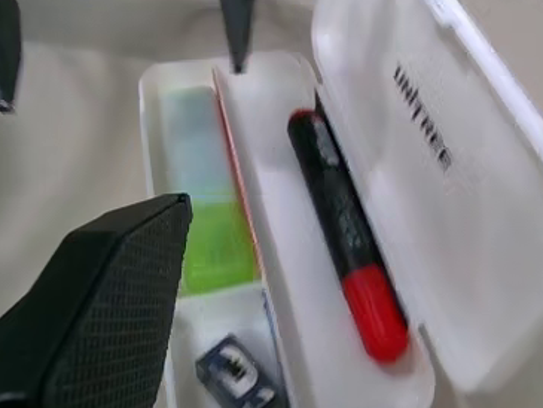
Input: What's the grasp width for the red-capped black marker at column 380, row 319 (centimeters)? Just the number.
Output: 1.8
